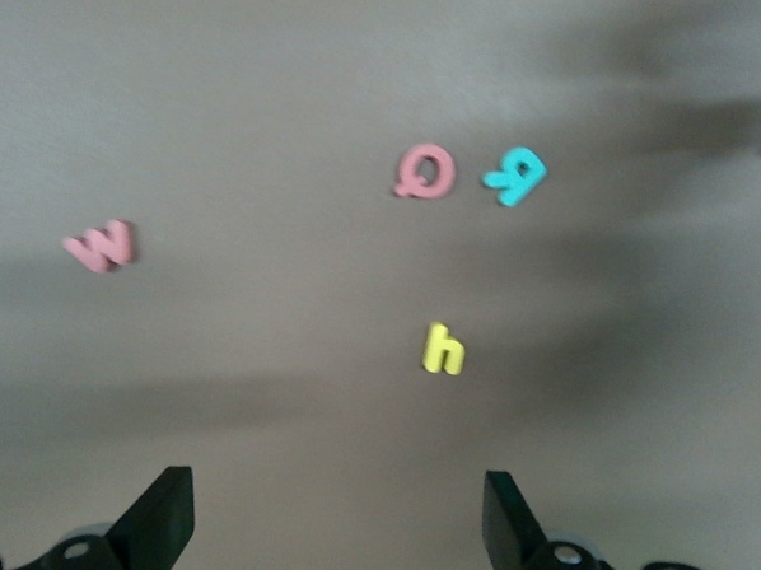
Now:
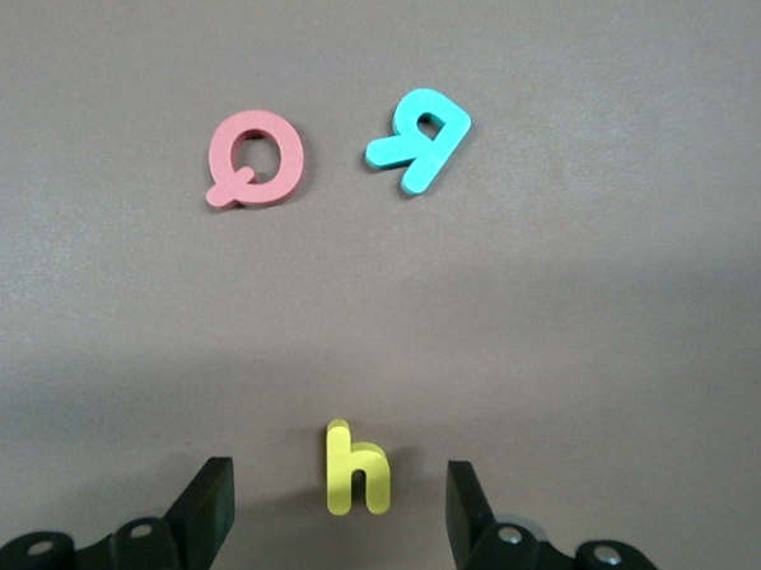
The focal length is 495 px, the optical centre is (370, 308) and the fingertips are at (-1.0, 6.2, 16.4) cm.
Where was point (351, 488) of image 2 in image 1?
[440, 358]
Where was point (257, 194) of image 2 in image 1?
[422, 191]
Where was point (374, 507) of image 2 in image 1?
[451, 370]
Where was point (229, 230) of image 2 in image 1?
[402, 209]
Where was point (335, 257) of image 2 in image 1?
[457, 233]
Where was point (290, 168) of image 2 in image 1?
[444, 180]
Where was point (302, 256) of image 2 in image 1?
[439, 229]
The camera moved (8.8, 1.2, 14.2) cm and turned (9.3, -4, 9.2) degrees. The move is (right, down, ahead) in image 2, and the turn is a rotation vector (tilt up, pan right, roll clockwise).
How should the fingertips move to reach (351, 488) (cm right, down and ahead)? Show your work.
Match in image 1: (440, 358)
Lens distortion: small
Corrected for the turn = (440, 358) rotated by (-9.3, 4, -9.2) degrees = (492, 427)
Parallax in x = 492 − 351 = 141 px
Pixels from centre = 492 − 370 = 122 px
Depth = (focal length × move right − pixels from centre × move ahead) / parallax = (495 × 8.8 − 122 × 14.2) / 141 = (4356 − 1732.4) / 141 = 2623.6 / 141 = 18.6 cm
Right of the camera = (x − centre x) × depth / focal length = (351 − 370) × 18.6 / 495 = -0.7 cm
Down from the camera = (y − centre y) × depth / focal length = (488 − 308) × 18.6 / 495 = 6.8 cm
Offset = (right, down, depth) − fingertips = (-0.7, 6.8, 18.6) − (-1.0, 6.2, 16.4) = (0.3, 0.6, 2.2) cm
Between the fingers? no
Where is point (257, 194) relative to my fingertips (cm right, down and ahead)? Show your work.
Match in image 1: (422, 191)
Lens distortion: small
Corrected for the turn = (422, 191) rotated by (-9.3, 4, -9.2) degrees = (443, 263)
Parallax in x = 443 − 257 = 186 px
Pixels from centre = 443 − 370 = 73 px
Depth = (focal length × move right − pixels from centre × move ahead) / parallax = (495 × 8.8 − 73 × 14.2) / 186 = (4356 − 1036.6) / 186 = 3319.4 / 186 = 17.8 cm
Right of the camera = (x − centre x) × depth / focal length = (257 − 370) × 17.8 / 495 = -4.1 cm
Down from the camera = (y − centre y) × depth / focal length = (194 − 308) × 17.8 / 495 = -4.1 cm
Offset = (right, down, depth) − fingertips = (-4.1, -4.1, 17.8) − (-1.0, 6.2, 16.4) = (-3.1, -10.3, 1.4) cm
Between the fingers? no
